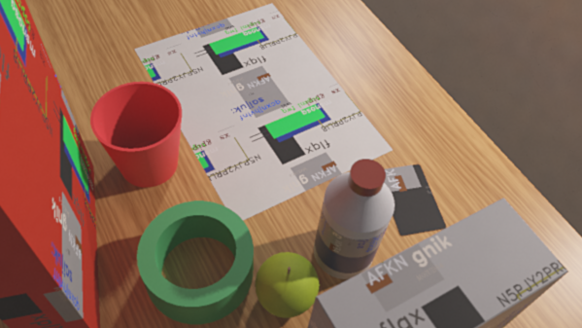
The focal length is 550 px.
* **the card at 413,200 distance from lens:** 24.4 inches
* **range offset the surface at 75,261 behind the box at 425,308:** 4.7 inches
* **distance camera to the surface at 306,52:** 29.3 inches
* **greater camera distance (the surface at 65,274, the surface at 239,231):** the surface at 239,231
* **the surface at 320,103 camera depth:** 27.3 inches
